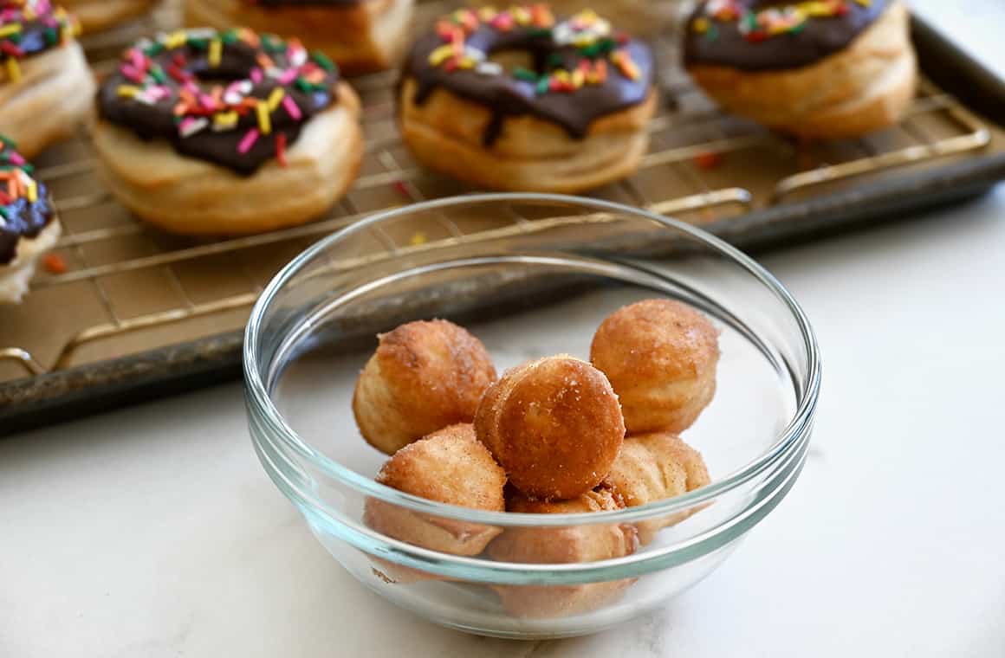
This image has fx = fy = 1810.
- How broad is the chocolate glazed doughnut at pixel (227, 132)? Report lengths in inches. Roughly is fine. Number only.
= 3
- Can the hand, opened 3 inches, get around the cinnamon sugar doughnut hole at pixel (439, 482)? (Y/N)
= Y
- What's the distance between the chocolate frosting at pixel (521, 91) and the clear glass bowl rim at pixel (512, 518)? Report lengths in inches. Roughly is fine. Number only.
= 9
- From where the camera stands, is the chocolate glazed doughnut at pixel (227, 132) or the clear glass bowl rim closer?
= clear glass bowl rim
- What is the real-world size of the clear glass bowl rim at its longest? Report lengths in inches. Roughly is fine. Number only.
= 6
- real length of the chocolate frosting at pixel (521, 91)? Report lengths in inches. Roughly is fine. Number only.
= 3
